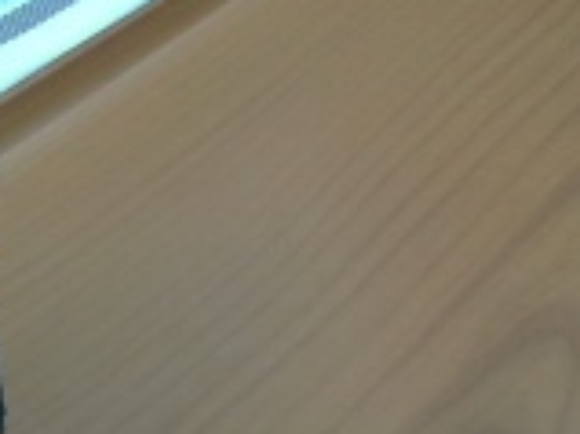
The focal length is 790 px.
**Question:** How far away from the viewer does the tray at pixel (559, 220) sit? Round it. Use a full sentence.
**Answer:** The range from the camera to the tray at pixel (559, 220) is 20 centimeters.

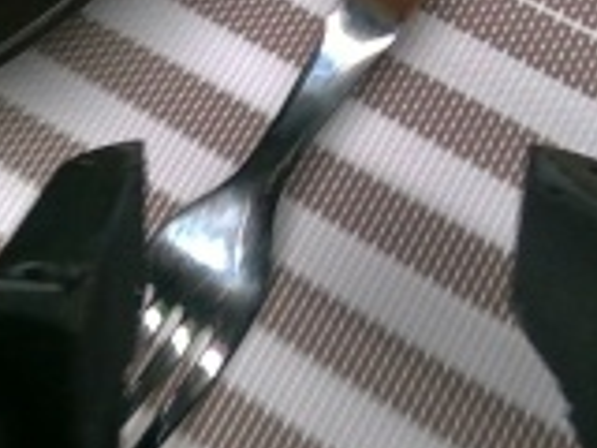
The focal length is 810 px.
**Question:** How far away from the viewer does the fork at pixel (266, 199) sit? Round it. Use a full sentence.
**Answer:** The range from the camera to the fork at pixel (266, 199) is 15 centimeters.

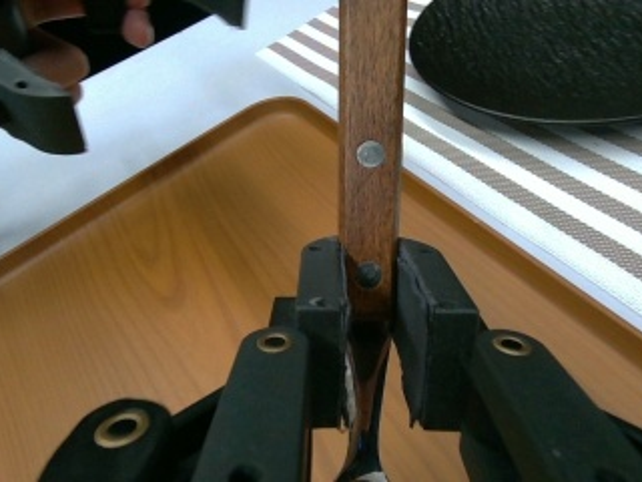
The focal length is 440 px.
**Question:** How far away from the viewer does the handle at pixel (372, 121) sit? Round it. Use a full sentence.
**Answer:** The range from the camera to the handle at pixel (372, 121) is 8 centimeters.

